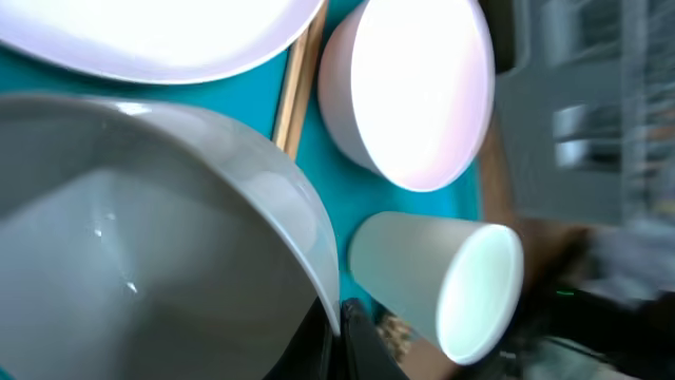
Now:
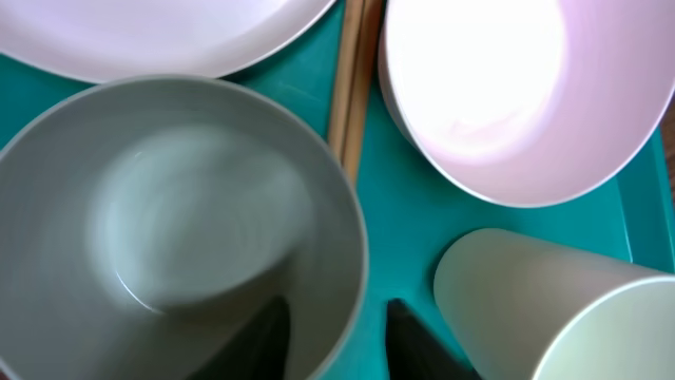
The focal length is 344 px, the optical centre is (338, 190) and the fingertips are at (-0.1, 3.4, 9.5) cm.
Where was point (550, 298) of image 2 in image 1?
[434, 248]
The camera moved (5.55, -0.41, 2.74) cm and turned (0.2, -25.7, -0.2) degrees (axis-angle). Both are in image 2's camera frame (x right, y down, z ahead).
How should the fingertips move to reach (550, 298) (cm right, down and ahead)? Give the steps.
Match in image 1: (434, 248)
Lens distortion: small
Corrected for the turn = (434, 248) rotated by (-0.2, 25.7, 0.2) degrees = (640, 267)
Parallax in x = 640 - 550 = 90 px
Pixels from centre = 640 - 338 = 302 px
Depth = (focal length * move right - pixels from centre * move ahead) / parallax = (344 * 5.55 - 302 * 2.74) / 90 = (1909.2 - 827.48) / 90 = 1081.72 / 90 = 12.0 cm
Right of the camera = (x - centre x) * depth / focal length = (550 - 338) * 12.0 / 344 = 7.4 cm
Down from the camera = (y - centre y) * depth / focal length = (298 - 190) * 12.0 / 344 = 3.8 cm
From the fingertips = (right, down, depth) - fingertips = (7.4, 3.8, 12.0) - (-0.1, 3.4, 9.5) = (7.5, 0.4, 2.5) cm
Between the fingers? no
